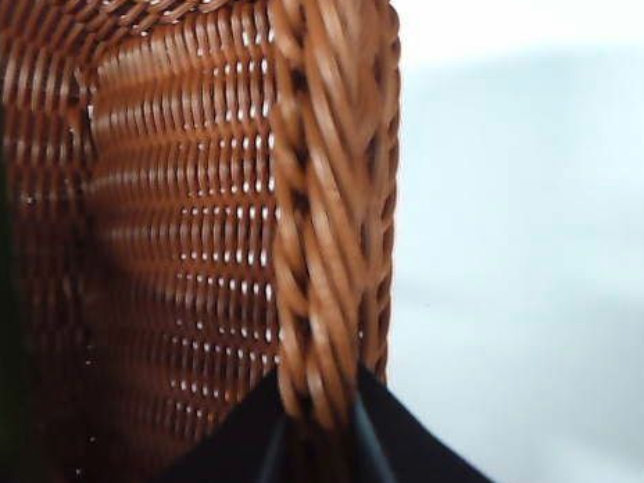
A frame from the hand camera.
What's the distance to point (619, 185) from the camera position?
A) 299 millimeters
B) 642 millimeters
A) 299 millimeters
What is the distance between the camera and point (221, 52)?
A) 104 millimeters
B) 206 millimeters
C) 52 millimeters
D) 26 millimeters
B) 206 millimeters
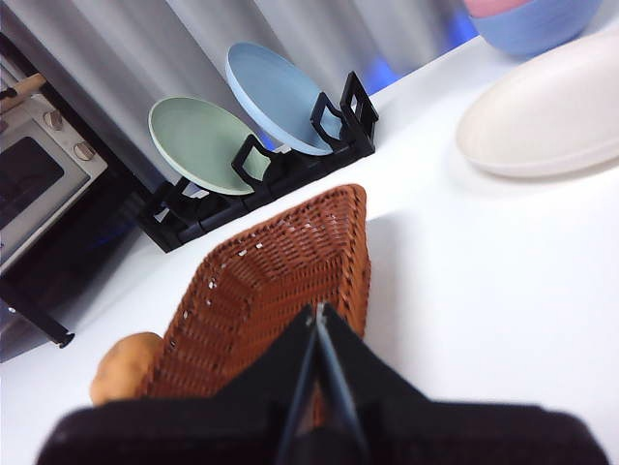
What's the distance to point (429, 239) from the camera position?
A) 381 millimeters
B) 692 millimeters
A) 381 millimeters
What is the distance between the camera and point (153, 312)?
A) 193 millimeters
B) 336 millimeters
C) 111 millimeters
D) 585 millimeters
D) 585 millimeters
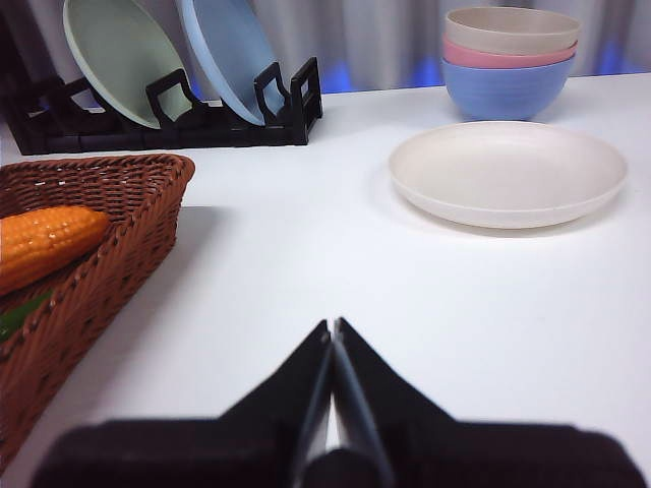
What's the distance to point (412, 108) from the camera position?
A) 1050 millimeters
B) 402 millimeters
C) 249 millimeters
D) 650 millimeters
D) 650 millimeters
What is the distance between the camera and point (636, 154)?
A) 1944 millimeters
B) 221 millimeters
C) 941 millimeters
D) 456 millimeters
D) 456 millimeters
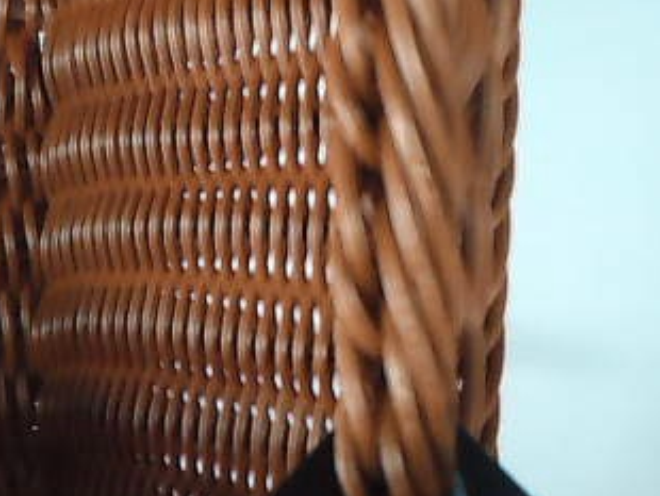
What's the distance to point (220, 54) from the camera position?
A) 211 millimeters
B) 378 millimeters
A) 211 millimeters
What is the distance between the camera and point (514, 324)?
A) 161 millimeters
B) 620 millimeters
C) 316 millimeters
C) 316 millimeters
